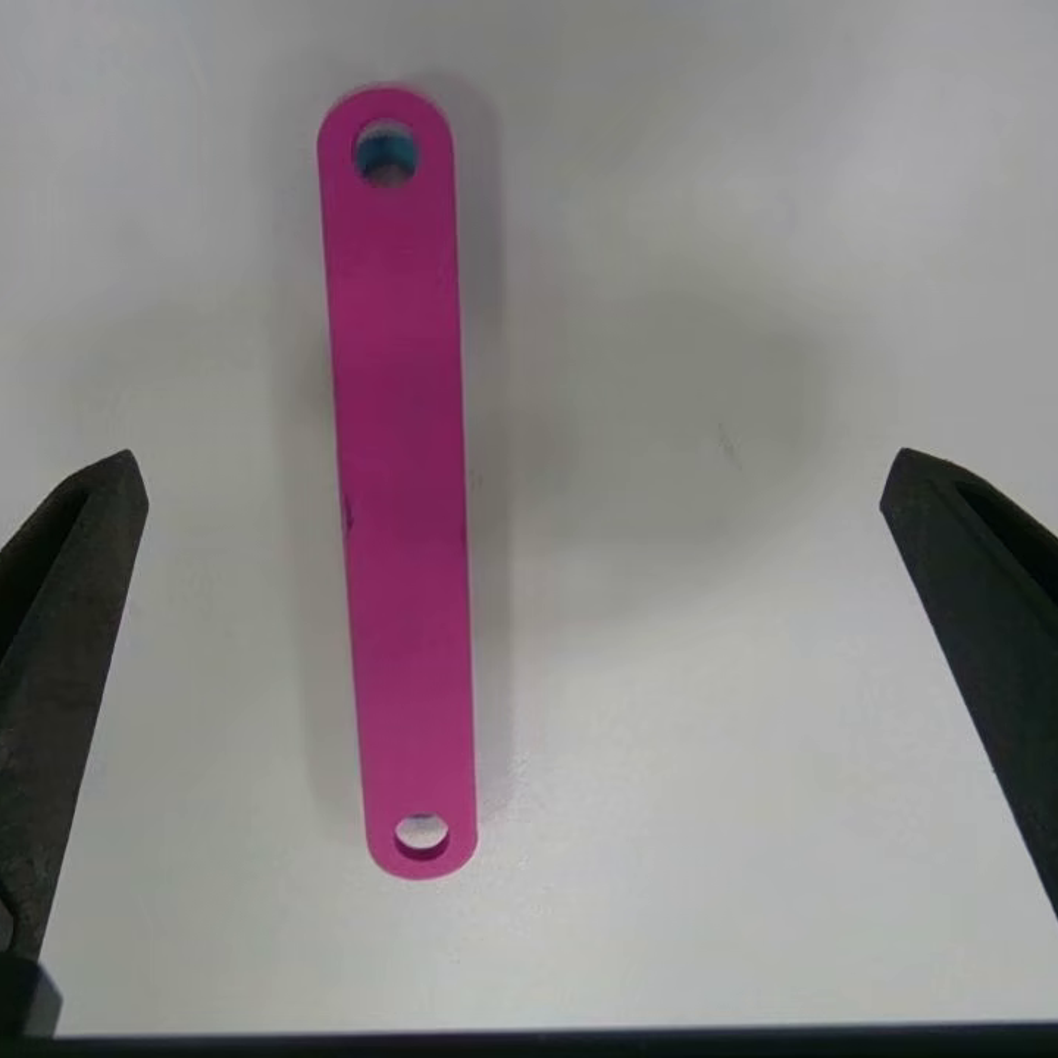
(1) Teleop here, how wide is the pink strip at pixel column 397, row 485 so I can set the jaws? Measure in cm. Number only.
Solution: 2.0
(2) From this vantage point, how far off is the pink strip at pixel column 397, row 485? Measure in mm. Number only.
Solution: 149
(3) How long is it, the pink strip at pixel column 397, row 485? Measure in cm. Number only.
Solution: 13.0
